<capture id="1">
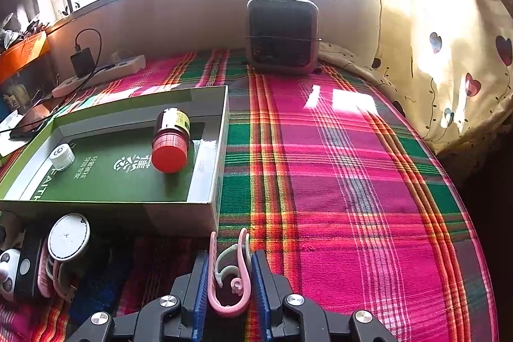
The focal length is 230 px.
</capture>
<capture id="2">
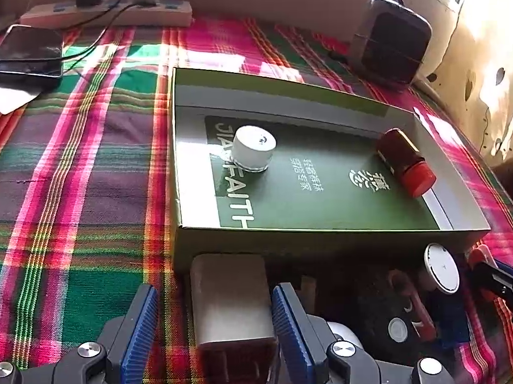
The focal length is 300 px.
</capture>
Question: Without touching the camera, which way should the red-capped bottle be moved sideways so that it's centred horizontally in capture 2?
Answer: Left.

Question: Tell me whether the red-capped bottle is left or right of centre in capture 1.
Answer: Left.

